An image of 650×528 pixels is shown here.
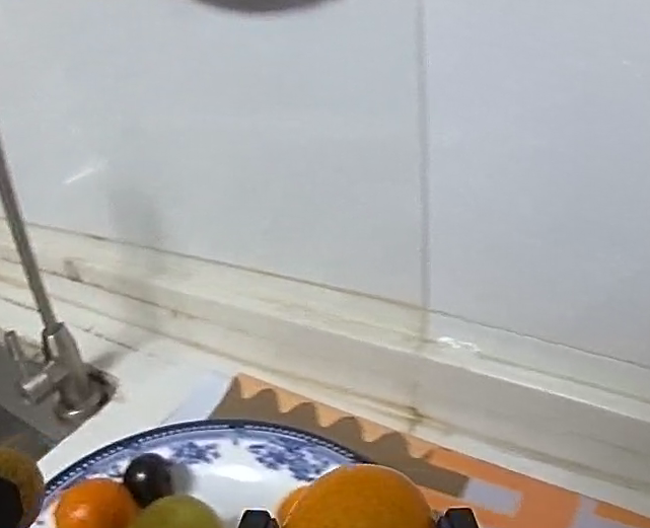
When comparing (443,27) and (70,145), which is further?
(70,145)

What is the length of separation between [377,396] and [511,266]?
0.12 metres

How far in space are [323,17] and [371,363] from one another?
0.19 m

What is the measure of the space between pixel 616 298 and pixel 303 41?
192mm

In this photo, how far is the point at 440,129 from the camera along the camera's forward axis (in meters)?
0.28

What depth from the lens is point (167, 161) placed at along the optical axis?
0.39m

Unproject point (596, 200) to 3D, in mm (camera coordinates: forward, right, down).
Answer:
(250, 115, -30)

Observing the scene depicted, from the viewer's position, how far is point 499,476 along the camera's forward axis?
286 mm

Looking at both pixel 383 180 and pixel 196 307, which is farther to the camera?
pixel 196 307

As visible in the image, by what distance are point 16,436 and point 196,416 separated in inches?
5.56

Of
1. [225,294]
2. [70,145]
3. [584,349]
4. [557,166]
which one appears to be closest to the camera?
[557,166]

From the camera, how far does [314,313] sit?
0.37 m

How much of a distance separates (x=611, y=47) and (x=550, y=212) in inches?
3.16

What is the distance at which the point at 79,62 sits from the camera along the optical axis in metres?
0.39

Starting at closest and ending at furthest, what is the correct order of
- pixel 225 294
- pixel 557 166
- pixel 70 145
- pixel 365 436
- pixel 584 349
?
pixel 557 166, pixel 584 349, pixel 365 436, pixel 225 294, pixel 70 145

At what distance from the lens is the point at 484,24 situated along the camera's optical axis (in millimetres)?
244

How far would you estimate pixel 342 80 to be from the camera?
295 mm

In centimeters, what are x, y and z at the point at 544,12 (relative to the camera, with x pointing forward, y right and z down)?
(22.8, 8.6, -10.4)

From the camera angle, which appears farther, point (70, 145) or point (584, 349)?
point (70, 145)

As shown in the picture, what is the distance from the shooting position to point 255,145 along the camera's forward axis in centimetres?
34.3

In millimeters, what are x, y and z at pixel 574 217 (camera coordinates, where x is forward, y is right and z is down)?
(260, 109, -23)

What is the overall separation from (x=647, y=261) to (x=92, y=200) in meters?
0.38

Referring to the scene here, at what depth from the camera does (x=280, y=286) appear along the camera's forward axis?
379 millimetres
